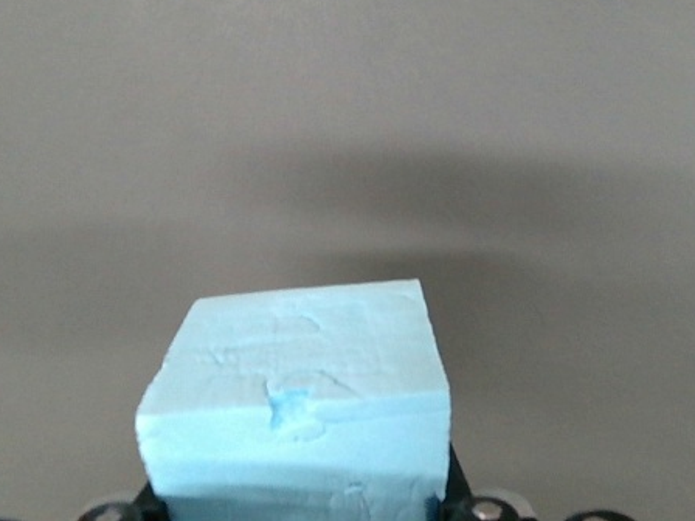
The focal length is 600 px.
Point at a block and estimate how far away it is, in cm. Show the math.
Position in the image: (293, 413)
Edges: (146, 470), (447, 445)
Size in the image = √((447 - 146)² + (470 - 445)²) = 302 px
Physical size ≈ 5.9 cm
Depth = focal length · physical size / size in the image = 600 · 5.9 / 302 = 11.7 cm
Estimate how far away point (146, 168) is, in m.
0.286
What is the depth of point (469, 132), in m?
0.281
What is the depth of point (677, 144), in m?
0.283
